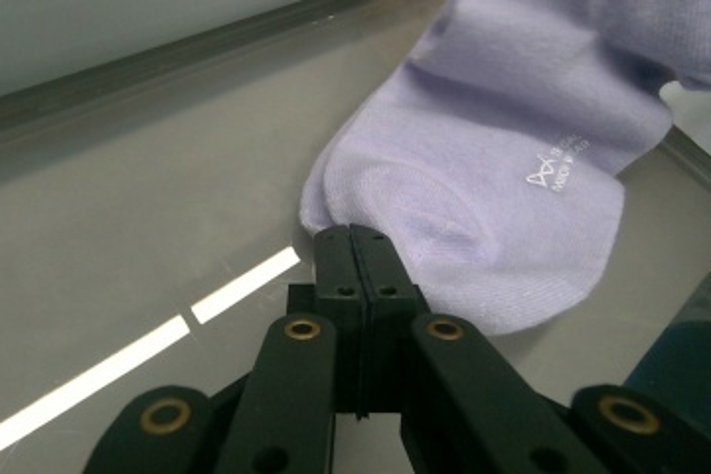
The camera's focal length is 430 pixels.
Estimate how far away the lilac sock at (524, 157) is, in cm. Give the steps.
True size ≈ 7.6 cm
Opposite edges: (391, 78), (619, 213)
Size in the image = √((619 - 391)² + (213 - 78)²) = 265 px
Distance = focal length · true size / size in the image = 430 · 7.6 / 265 = 12.3 cm
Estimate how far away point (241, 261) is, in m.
0.12
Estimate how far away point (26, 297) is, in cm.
10.2
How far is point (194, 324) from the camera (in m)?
0.11
